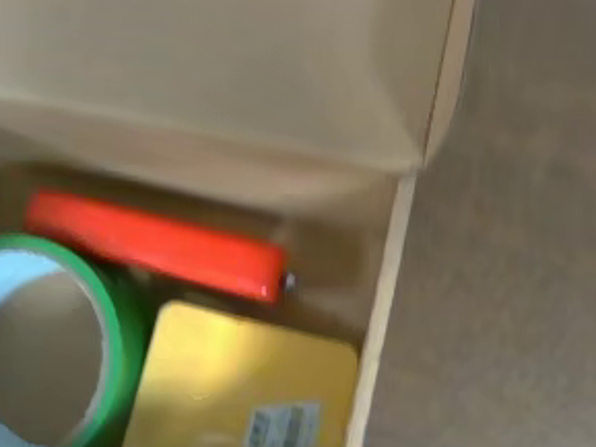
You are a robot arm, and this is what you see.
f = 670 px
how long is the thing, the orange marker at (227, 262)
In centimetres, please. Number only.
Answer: 10.4
